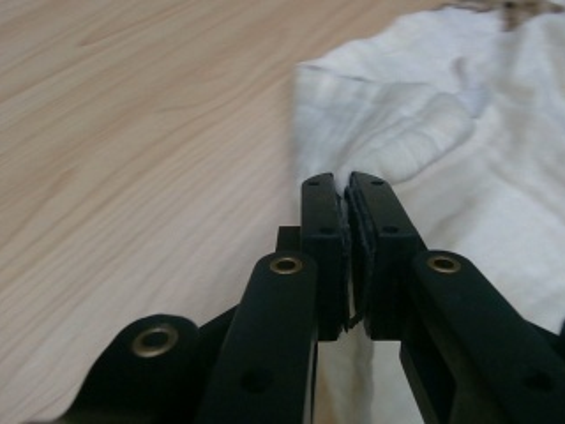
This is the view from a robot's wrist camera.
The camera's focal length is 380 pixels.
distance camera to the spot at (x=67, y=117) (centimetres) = 18.1
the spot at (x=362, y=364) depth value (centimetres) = 10.5
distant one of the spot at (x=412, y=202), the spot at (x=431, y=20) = spot at (x=431, y=20)
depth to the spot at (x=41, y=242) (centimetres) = 15.5
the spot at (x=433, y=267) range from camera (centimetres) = 7.2
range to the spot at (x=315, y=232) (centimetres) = 8.5
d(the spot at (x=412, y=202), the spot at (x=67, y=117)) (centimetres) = 15.7
